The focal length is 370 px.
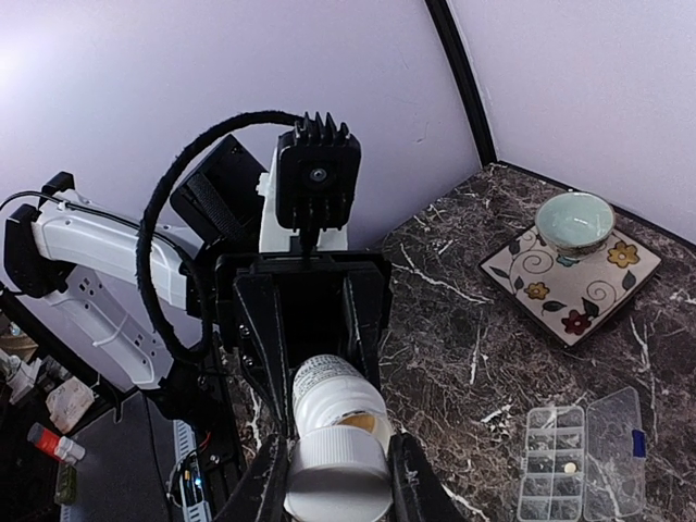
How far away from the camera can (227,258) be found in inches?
7.83

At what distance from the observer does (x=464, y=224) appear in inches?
25.64

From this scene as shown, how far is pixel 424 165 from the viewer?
0.76m

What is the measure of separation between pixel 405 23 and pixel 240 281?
0.67 meters

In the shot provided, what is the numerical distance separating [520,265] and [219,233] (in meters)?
0.43

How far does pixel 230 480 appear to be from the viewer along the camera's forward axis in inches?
17.92

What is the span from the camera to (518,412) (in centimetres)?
37.0

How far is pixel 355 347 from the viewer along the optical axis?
0.549 feet

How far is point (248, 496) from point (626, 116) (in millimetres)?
620

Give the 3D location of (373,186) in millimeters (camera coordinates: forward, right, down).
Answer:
(740, 72, -152)

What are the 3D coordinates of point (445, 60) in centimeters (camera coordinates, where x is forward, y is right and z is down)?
(67.6, 22.3, -41.9)

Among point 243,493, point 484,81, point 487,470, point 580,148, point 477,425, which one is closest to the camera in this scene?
point 243,493

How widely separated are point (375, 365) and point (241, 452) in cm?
43.5

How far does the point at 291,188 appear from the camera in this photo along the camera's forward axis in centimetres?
16.2

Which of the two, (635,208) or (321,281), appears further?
(635,208)

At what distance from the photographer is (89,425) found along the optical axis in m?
0.68

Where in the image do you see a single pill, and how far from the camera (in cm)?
(569,467), 29.2 cm

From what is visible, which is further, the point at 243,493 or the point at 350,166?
the point at 350,166
